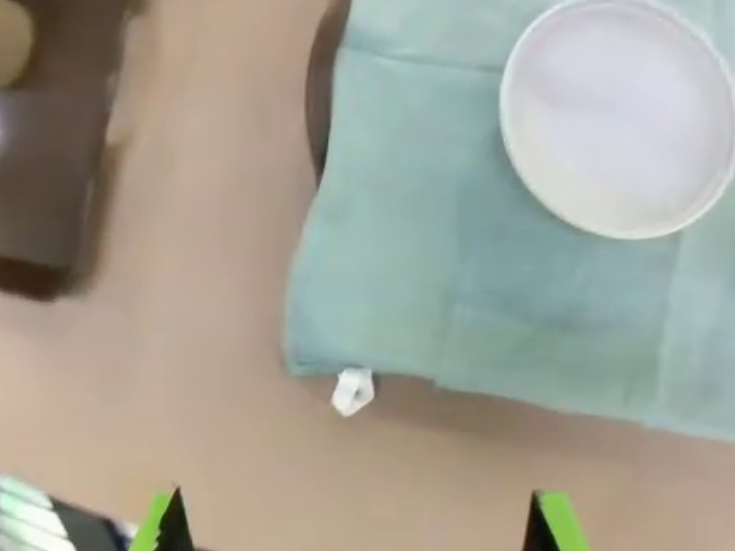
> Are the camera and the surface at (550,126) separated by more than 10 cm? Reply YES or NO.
YES.
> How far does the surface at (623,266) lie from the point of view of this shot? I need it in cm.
30.5 cm.
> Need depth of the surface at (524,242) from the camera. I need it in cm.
31.3 cm.
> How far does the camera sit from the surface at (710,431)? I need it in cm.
28.9 cm.
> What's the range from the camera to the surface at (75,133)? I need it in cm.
35.9 cm.
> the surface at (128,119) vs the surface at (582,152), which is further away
The surface at (128,119).
